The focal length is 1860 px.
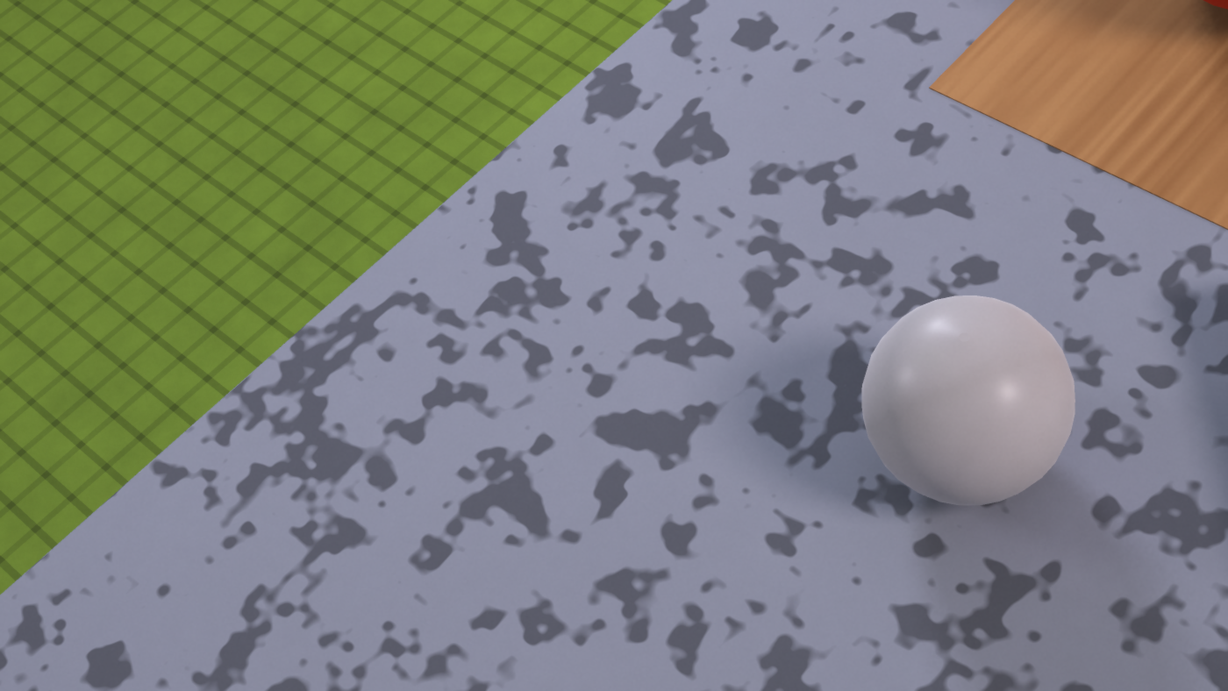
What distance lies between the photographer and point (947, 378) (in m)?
0.336

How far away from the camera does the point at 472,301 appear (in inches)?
16.41

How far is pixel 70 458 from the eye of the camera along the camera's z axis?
160.4 cm

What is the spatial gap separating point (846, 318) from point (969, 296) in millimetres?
49

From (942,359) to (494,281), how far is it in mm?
120

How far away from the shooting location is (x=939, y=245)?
0.403m

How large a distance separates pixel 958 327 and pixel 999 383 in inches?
0.52

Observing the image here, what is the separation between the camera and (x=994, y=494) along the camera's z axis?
1.129 feet

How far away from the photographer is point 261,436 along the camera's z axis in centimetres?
40.4

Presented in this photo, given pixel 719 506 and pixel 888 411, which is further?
pixel 719 506

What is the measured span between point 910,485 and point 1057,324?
5.8cm

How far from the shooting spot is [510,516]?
38.0cm

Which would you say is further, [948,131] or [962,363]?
[948,131]

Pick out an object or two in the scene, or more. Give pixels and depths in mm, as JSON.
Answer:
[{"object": "ball", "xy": [968, 400], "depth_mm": 334}]

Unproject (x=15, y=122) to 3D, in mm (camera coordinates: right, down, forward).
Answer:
(-604, -225, 1880)

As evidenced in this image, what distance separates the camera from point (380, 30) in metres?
1.866

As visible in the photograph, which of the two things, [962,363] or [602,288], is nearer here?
[962,363]

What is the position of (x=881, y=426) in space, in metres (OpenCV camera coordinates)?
(0.050, 0.015, 0.345)
